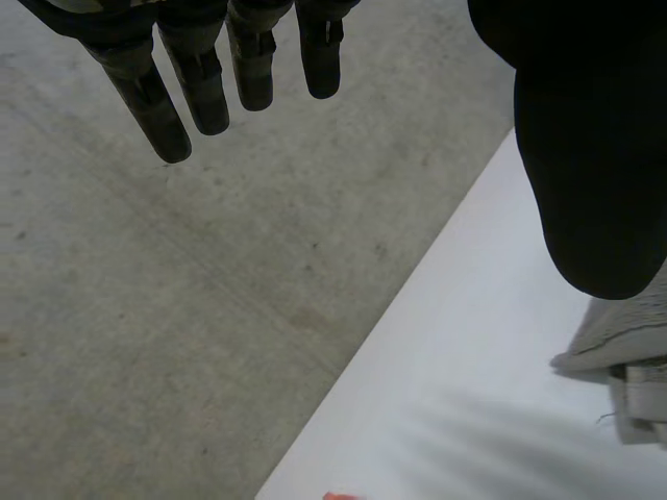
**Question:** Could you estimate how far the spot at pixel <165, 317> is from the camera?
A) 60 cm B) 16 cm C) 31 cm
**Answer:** A

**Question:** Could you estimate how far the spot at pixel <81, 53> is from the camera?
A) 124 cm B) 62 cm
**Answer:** B

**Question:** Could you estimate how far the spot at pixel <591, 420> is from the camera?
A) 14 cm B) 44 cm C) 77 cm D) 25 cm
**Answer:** D

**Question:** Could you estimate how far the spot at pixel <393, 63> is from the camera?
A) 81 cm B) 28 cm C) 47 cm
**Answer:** A

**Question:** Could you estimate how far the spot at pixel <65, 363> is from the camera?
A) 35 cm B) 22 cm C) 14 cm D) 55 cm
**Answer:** D

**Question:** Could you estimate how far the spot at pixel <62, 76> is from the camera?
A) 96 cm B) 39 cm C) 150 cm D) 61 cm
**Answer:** D

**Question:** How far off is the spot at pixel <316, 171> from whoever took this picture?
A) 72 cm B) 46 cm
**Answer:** A

